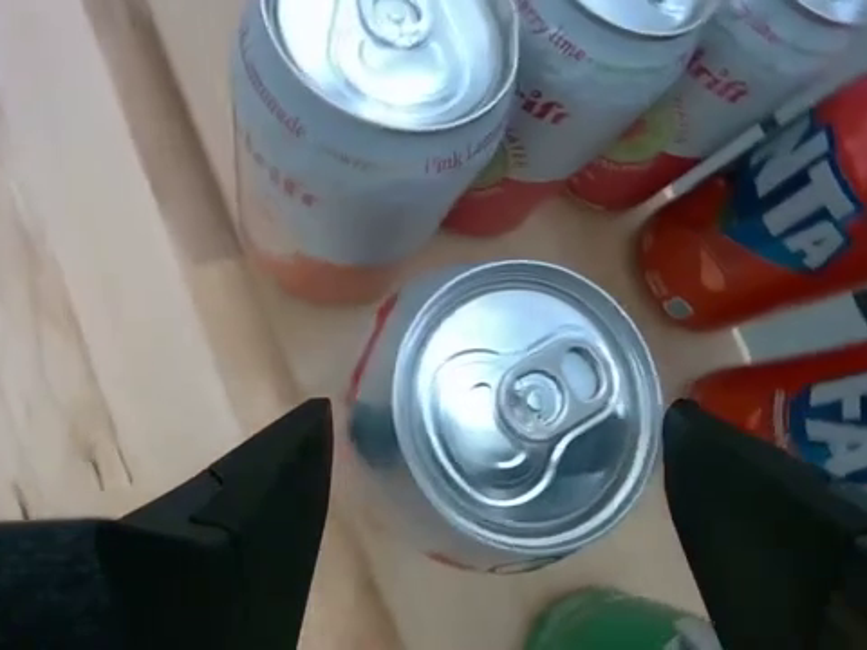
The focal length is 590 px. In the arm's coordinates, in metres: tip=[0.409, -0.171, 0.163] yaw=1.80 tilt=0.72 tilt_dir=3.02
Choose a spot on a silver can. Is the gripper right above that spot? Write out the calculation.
Silver can: pixel (522, 407)
Where the gripper would land: (500, 426)
Error right in the picture ~ 0.002 m
Error up in the picture ~ 0.004 m
Picture right, in the arm's axes = (cos(yaw), sin(yaw)) = (cos(1.80), sin(1.80)) = (-0.227, 0.974)
Picture up, in the arm's axes = (-sin(yaw), cos(yaw)) = (-0.974, -0.227)
Move = error right * picture right + error up * picture up = 0.002 * (-0.227, 0.974) + 0.004 * (-0.974, -0.227) = (-0.004, 0.001) m
Target = tip + move = (0.409, -0.171) + (-0.004, 0.001) = (0.405, -0.170) m
Distance to move = sqrt((-0.004)**2 + 0.001**2) = 0.004 m
Lined up (within 0.02 m)? 0.004 < 0.02, so yes
